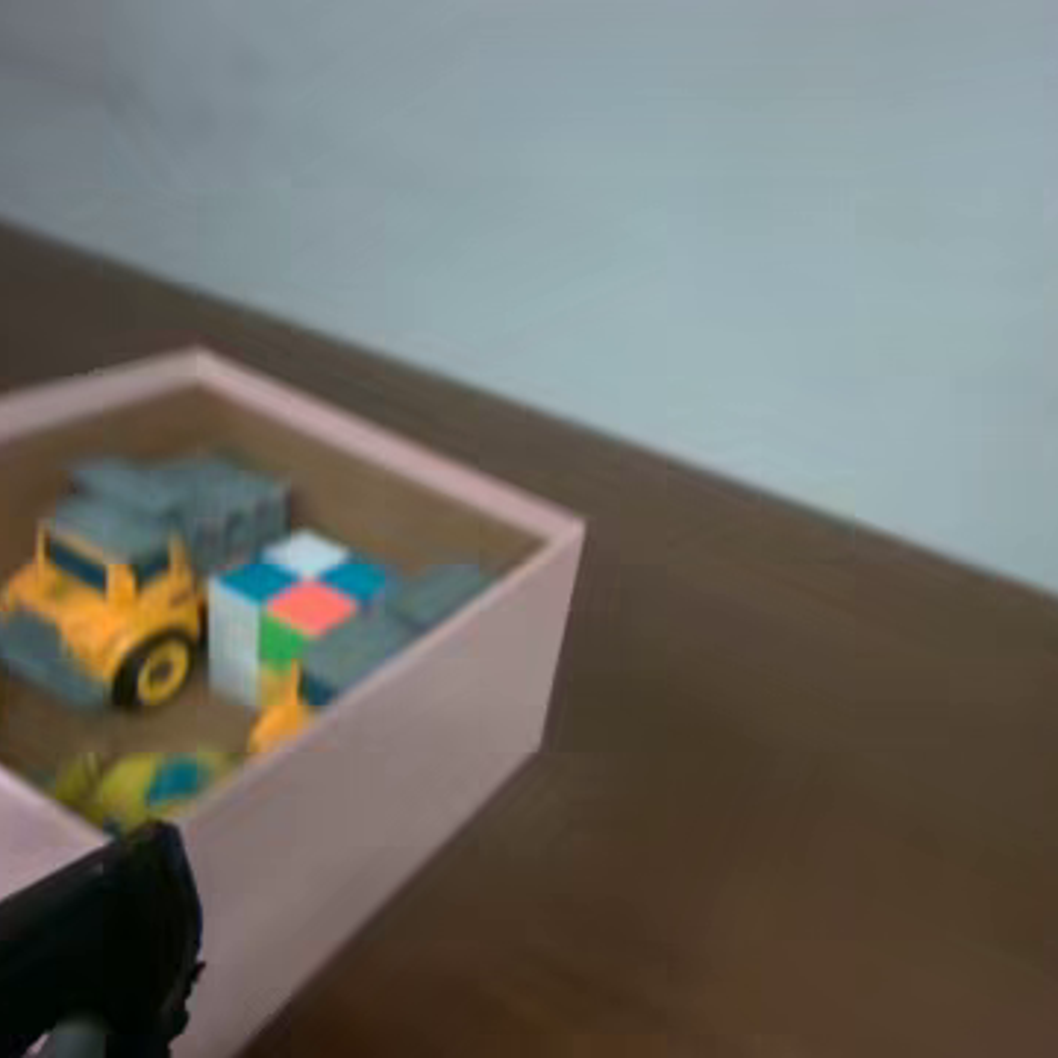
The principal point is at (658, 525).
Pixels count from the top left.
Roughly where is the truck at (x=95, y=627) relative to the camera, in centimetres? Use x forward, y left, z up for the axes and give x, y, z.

(32.5, 19.3, -3.5)

